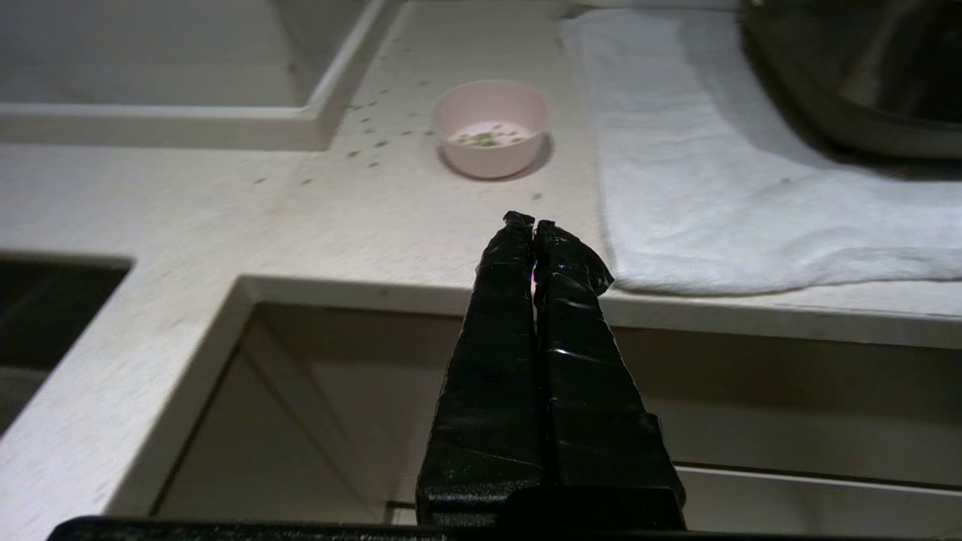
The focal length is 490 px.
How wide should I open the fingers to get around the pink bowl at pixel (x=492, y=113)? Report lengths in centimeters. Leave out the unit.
11.6
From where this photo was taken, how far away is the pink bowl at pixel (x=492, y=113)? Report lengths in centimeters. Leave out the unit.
55.3
